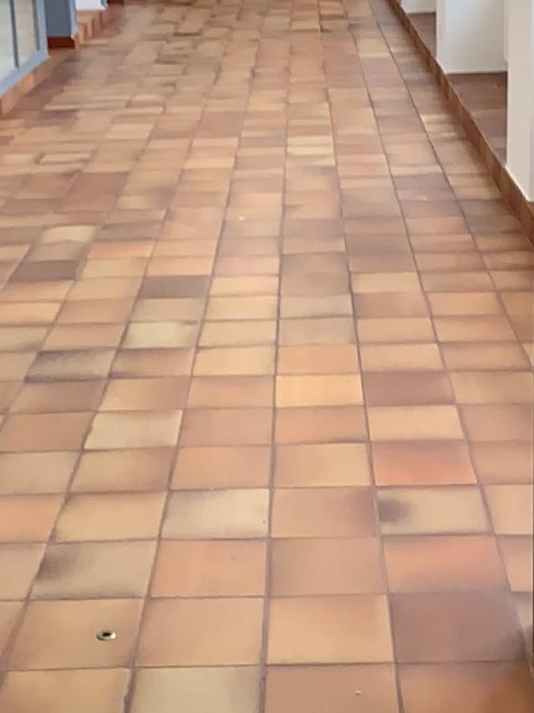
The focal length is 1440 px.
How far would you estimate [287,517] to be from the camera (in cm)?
337

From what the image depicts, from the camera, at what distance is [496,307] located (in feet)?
15.5

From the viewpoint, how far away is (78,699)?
2.71 m

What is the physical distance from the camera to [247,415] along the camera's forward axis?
12.9ft

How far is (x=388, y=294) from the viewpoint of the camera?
4.88 m

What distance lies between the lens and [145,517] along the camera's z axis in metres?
3.38
